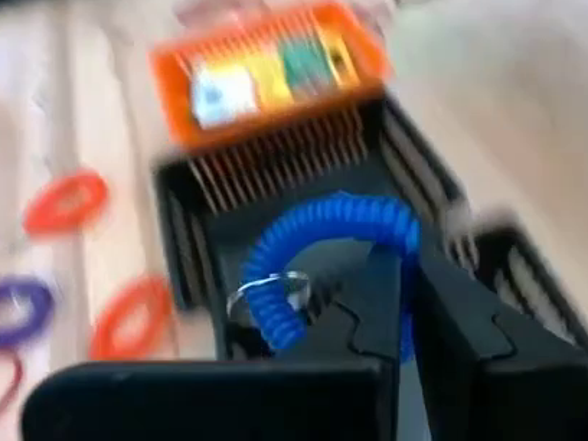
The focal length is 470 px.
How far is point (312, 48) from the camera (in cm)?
35.5
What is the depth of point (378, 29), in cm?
44.6
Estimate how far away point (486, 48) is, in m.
0.41
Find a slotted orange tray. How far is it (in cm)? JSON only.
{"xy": [322, 10], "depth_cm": 37.7}
